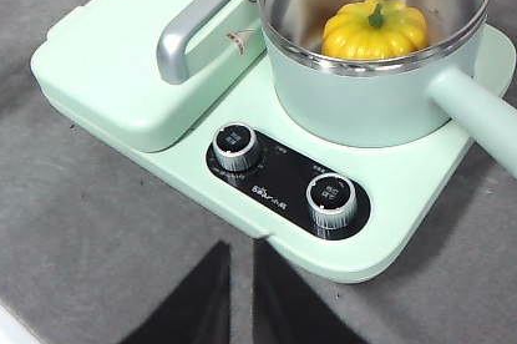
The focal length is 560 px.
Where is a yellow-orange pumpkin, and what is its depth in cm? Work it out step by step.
Pixel: (373, 31)
Edges: (323, 28), (427, 28)
Size in pixels = 427 − 323 = 104 px
Actual size ≈ 7.7 cm
Depth = focal length × actual size / size in pixels = 560 × 7.7 / 104 = 41.5 cm
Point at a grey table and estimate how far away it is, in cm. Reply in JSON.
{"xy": [18, 224], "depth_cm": 49.4}
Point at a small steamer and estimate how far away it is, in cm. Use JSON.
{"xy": [365, 96], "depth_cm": 36.9}
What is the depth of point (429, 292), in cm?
39.5
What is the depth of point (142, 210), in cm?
48.0
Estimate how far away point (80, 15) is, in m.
0.52
